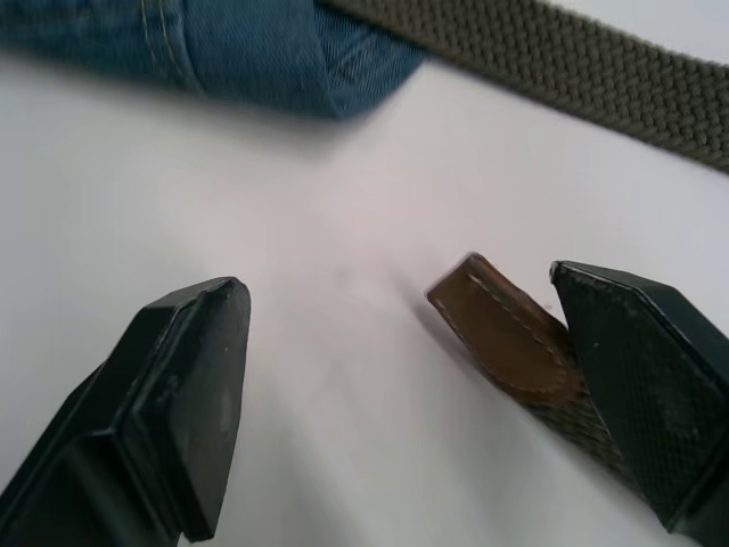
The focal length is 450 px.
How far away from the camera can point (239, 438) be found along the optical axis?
0.099 m

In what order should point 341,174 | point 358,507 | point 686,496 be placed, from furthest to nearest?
point 341,174
point 358,507
point 686,496

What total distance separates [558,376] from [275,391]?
0.211 ft

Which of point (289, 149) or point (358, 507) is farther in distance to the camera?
point (289, 149)

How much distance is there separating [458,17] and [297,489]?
0.170 m

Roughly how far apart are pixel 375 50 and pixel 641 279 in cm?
12.1

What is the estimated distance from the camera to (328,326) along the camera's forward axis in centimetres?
11.6

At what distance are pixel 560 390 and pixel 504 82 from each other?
12.3 cm

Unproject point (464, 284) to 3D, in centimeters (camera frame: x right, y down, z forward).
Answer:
(2.3, 0.4, 10.3)

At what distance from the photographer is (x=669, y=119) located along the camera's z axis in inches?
6.71

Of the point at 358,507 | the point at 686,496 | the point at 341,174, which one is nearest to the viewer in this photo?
the point at 686,496

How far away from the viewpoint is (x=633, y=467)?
0.073 m

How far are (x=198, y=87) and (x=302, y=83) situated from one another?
34mm

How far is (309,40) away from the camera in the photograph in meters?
0.126

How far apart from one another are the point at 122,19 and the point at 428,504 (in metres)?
0.153

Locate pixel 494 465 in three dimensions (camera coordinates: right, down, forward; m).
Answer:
(0.031, 0.046, 0.104)

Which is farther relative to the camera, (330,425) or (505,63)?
(505,63)

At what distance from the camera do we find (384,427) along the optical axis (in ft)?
0.351

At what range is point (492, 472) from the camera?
0.104 metres

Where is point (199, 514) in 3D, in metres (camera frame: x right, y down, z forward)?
(-0.024, 0.036, 0.065)

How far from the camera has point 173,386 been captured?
60 mm

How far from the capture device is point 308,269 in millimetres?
123

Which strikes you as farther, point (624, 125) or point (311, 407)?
point (624, 125)
